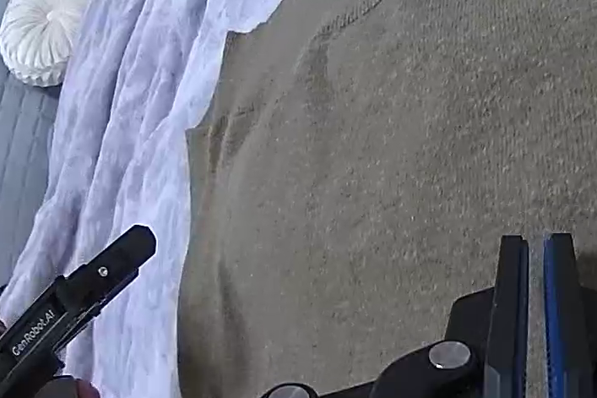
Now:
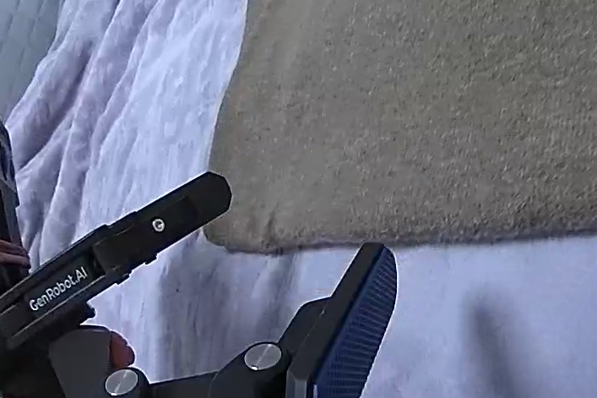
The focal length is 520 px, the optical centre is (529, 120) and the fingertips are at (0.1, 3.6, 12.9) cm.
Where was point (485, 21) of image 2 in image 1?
[321, 270]
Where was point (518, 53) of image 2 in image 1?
[344, 300]
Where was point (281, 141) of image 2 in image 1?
[223, 335]
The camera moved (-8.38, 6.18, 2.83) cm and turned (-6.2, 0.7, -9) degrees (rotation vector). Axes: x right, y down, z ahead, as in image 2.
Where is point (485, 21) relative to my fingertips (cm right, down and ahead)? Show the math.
In image 1: (321, 270)
Lens distortion: too large to triangulate
Depth ≈ 18.7 cm
Right of the camera = (x - centre x) * depth / focal length = (485 - 529) * 18.7 / 520 = -1.6 cm
Down from the camera = (y - centre y) * depth / focal length = (21 - 120) * 18.7 / 520 = -3.6 cm
From the fingertips = (right, down, depth) - fingertips = (-1.6, -3.6, 18.7) - (0.1, 3.6, 12.9) = (-1.7, -7.2, 5.8) cm
Would the fingertips close on that exact spot? no
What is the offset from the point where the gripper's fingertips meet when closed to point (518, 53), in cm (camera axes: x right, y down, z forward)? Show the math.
In image 1: (344, 300)
Lens distortion: too large to triangulate
Depth ≈ 17.3 cm
Right of the camera = (x - centre x) * depth / focal length = (518 - 529) * 17.3 / 520 = -0.4 cm
Down from the camera = (y - centre y) * depth / focal length = (53 - 120) * 17.3 / 520 = -2.2 cm
From the fingertips = (right, down, depth) - fingertips = (-0.4, -2.2, 17.3) - (0.1, 3.6, 12.9) = (-0.5, -5.8, 4.4) cm
Would the fingertips close on that exact spot? no
